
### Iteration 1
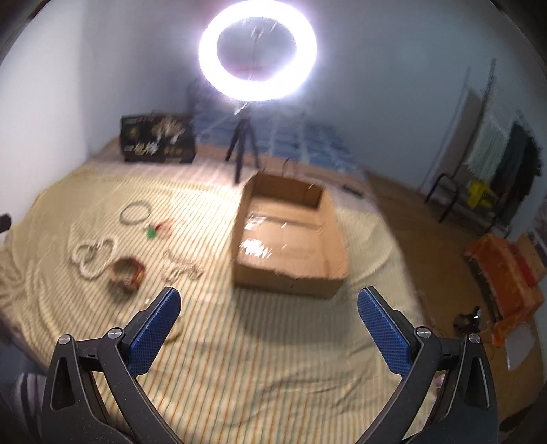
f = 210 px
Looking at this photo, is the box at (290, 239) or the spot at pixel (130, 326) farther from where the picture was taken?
the box at (290, 239)
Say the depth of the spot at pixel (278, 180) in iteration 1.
0.464 metres
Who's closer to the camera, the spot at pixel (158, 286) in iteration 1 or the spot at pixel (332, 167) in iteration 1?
the spot at pixel (158, 286) in iteration 1

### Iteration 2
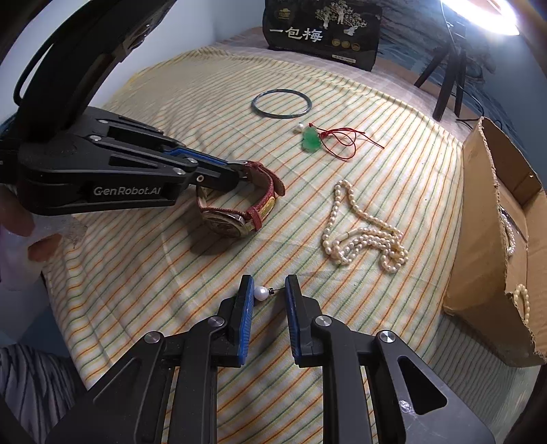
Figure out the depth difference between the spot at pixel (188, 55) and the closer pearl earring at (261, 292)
0.208 metres

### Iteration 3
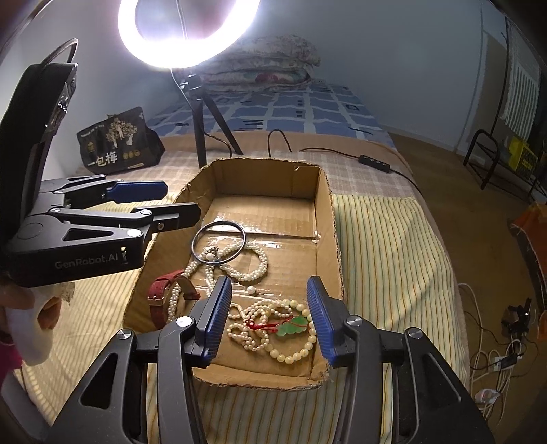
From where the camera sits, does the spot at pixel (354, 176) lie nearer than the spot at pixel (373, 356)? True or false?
false
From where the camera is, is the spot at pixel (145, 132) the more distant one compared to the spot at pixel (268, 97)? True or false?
false
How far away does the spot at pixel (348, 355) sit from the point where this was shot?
0.063 metres

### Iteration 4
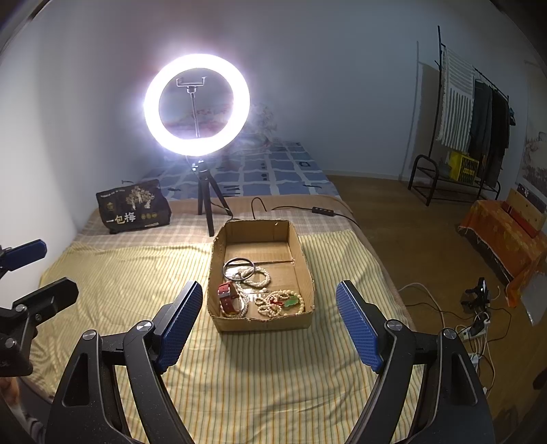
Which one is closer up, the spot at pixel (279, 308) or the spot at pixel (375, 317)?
the spot at pixel (375, 317)
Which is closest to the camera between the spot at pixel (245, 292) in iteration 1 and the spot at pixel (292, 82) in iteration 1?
the spot at pixel (245, 292) in iteration 1
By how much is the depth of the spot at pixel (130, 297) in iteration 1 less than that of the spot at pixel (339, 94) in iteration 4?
1.205 metres
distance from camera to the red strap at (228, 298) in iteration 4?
0.322 metres
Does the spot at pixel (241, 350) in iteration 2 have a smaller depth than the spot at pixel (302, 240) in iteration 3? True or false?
true
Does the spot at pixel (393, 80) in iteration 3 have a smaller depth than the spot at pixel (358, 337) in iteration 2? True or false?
false
